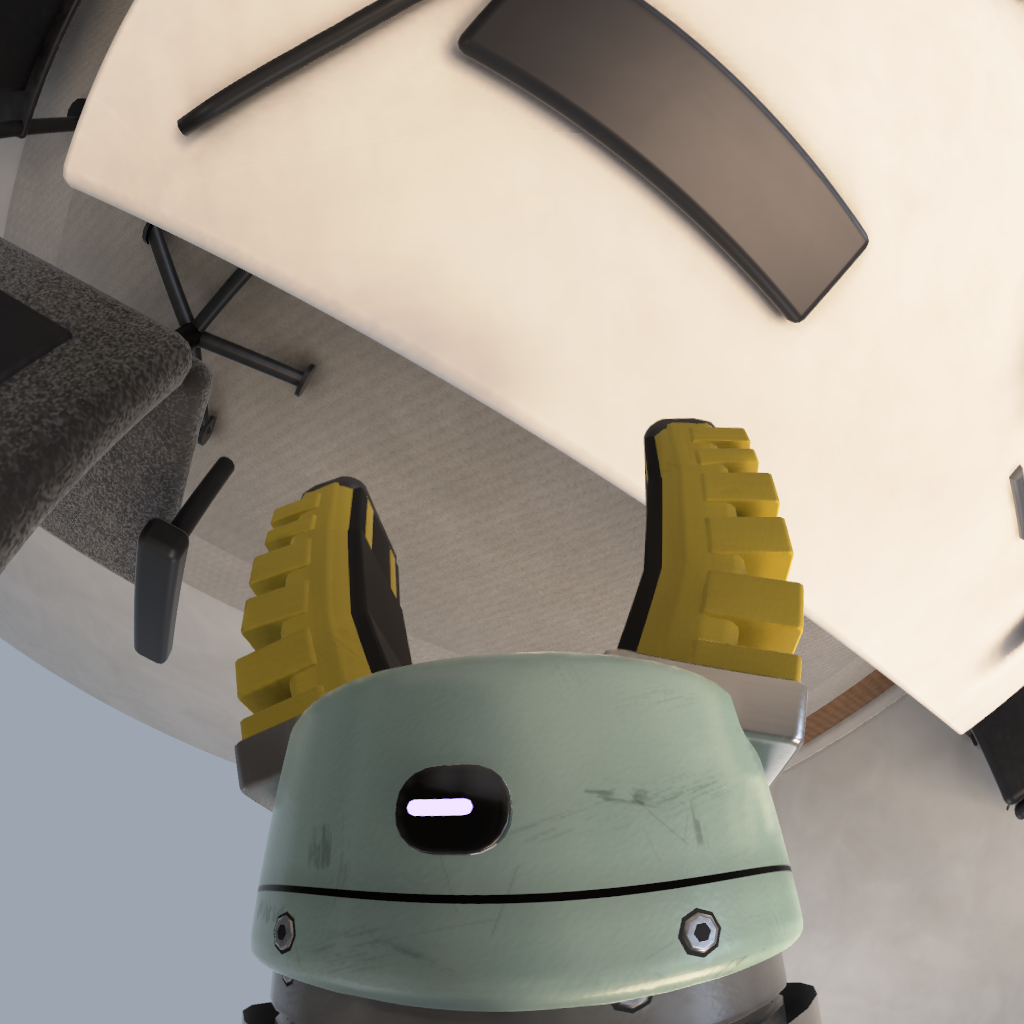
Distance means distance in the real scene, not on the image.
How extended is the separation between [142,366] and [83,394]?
0.069m

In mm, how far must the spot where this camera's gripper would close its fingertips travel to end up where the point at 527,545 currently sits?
1115

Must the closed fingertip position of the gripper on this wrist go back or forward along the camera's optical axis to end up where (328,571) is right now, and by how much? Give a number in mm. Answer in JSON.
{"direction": "back", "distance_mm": 30}

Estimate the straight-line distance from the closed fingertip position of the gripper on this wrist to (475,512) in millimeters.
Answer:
1044

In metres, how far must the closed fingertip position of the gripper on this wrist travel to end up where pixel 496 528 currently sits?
1.075

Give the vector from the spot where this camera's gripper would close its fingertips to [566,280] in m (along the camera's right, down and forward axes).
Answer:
(0.022, -0.093, 0.058)

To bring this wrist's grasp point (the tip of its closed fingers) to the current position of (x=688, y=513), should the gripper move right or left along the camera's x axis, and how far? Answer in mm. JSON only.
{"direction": "right", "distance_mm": 32}

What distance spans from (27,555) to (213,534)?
1.095 metres

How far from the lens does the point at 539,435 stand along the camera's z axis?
22.4 cm

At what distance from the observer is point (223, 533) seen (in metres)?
1.172

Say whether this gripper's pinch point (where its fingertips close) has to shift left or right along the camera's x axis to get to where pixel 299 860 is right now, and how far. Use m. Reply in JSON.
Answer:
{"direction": "left", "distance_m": 0.019}

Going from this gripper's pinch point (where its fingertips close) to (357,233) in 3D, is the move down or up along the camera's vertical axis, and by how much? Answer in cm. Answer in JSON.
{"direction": "up", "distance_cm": 10.9}

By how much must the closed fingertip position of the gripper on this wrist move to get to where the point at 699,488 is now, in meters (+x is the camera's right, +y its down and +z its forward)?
(0.036, -0.006, -0.031)

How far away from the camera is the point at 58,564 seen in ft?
4.131

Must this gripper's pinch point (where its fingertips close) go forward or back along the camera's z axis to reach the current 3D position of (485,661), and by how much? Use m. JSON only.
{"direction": "back", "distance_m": 0.073}

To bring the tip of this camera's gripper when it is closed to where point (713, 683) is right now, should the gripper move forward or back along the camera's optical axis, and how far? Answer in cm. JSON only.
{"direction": "back", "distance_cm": 6.7}

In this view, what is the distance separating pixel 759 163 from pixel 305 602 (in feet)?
0.670

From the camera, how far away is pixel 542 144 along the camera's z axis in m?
0.142

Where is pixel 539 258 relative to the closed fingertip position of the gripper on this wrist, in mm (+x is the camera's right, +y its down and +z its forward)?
(11, -100, 52)

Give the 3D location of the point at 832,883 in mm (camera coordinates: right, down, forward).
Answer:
(1753, 2032, 1681)
